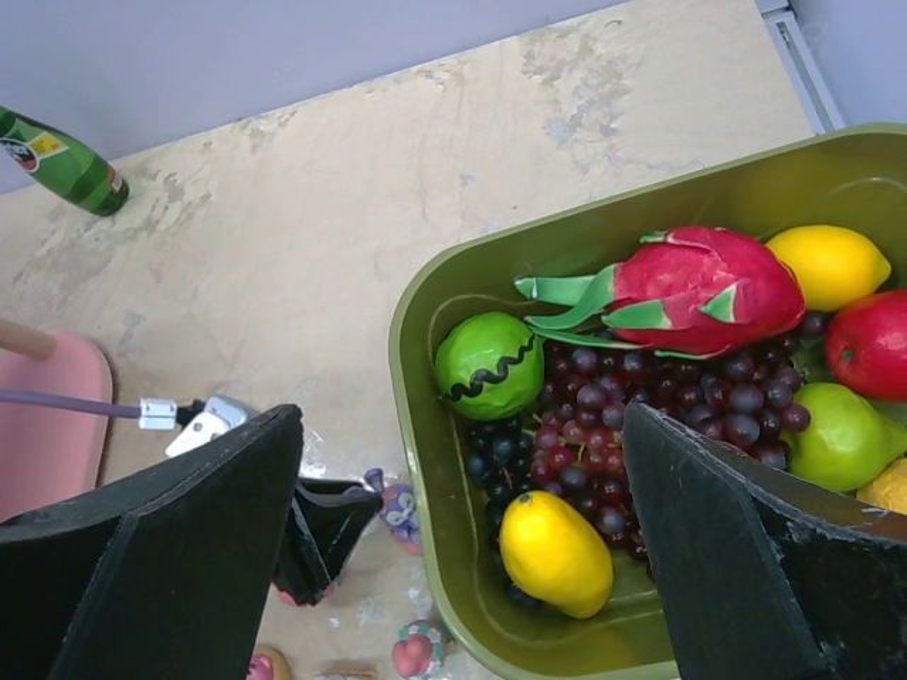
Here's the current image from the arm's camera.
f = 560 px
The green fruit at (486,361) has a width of 79mm.
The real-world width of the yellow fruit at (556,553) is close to 64mm.
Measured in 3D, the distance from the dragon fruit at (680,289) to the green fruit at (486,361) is 136mm.
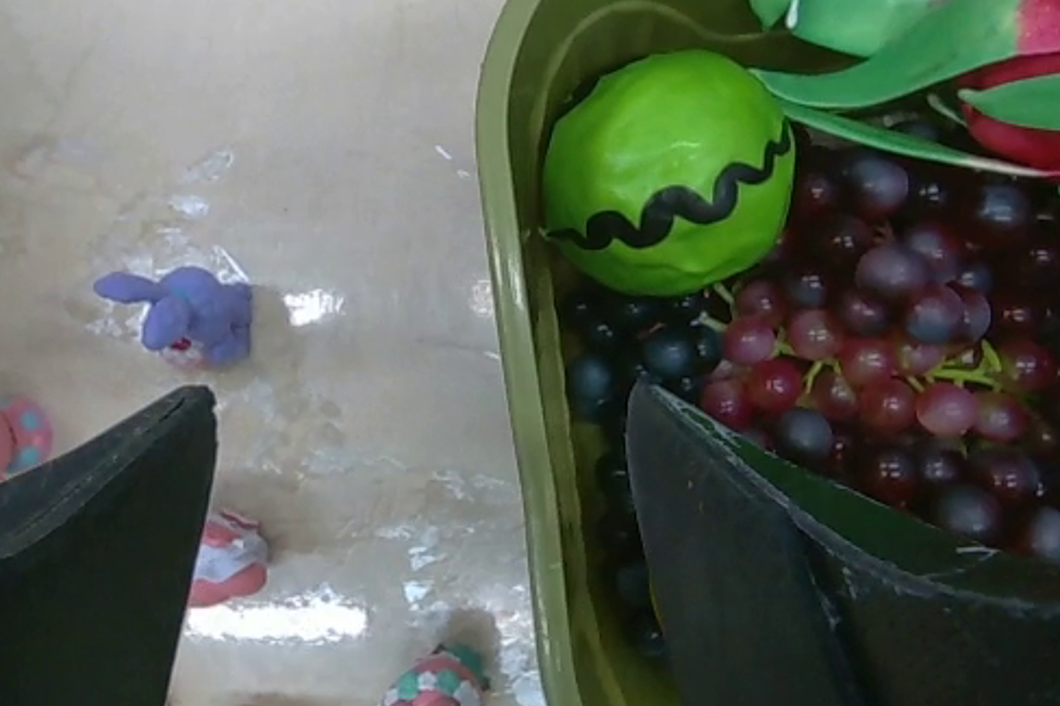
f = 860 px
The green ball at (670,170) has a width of 76mm.
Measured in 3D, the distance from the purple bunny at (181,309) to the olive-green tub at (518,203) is 168mm.
